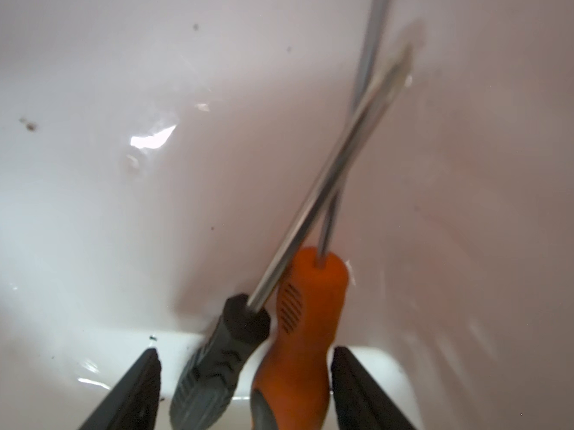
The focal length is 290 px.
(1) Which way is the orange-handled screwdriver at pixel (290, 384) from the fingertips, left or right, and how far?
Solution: right: 11 mm
